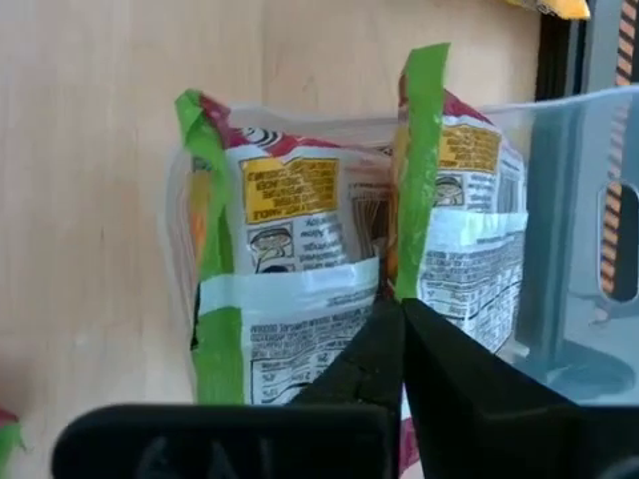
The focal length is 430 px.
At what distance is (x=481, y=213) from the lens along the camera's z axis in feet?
0.414

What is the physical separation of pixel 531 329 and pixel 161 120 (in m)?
0.221

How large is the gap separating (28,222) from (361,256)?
0.387 feet

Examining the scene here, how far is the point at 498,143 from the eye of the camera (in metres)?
0.136

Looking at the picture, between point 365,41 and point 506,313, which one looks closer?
point 506,313

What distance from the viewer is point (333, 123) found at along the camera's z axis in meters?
0.193

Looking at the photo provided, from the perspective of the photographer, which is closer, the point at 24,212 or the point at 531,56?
the point at 24,212

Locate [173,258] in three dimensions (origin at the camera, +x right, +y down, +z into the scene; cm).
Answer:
(-5.6, 0.8, 17.3)

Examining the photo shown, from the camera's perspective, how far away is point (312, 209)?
0.099m

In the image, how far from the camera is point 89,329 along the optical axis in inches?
6.49

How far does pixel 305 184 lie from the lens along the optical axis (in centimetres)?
9.9

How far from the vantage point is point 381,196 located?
12.4cm

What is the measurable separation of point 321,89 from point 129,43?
75 millimetres

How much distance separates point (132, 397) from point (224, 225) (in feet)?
0.384

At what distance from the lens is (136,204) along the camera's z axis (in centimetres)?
16.6

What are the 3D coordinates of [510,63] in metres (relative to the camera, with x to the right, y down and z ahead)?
(0.104, -0.096, 0.227)

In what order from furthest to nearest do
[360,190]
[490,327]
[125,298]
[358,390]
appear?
[125,298]
[490,327]
[360,190]
[358,390]

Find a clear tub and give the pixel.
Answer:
[595, 240]
